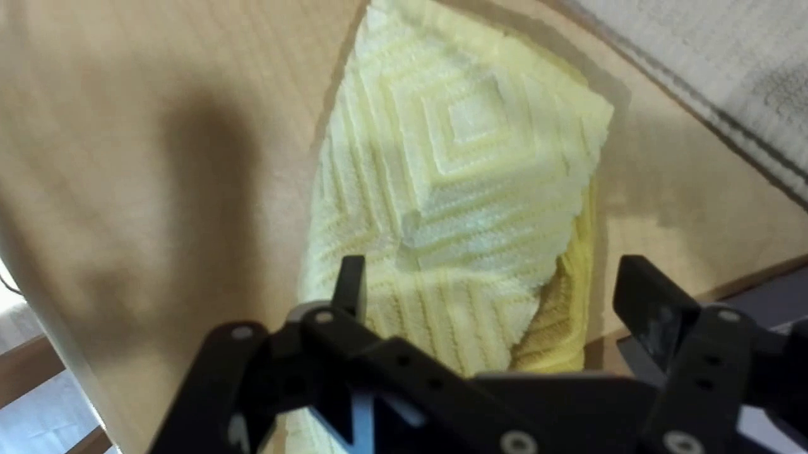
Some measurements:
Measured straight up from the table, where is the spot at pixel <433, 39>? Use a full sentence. Measured up from the table, the spot at pixel <433, 39> is at 31 mm.
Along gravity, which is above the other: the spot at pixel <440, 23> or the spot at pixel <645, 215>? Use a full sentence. The one that's higher is the spot at pixel <440, 23>.
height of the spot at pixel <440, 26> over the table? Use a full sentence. Relative to the table, the height of the spot at pixel <440, 26> is 30 mm.
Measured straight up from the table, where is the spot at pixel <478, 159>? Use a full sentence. Measured up from the table, the spot at pixel <478, 159> is at 44 mm.
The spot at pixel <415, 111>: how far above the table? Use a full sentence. Relative to the table, the height of the spot at pixel <415, 111> is 35 mm.
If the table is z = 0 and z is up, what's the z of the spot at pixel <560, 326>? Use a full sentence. Measured up from the table, the spot at pixel <560, 326> is at 36 mm.
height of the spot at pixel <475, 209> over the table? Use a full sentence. The spot at pixel <475, 209> is 48 mm above the table.
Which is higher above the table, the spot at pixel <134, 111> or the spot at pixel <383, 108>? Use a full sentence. The one that's higher is the spot at pixel <383, 108>.
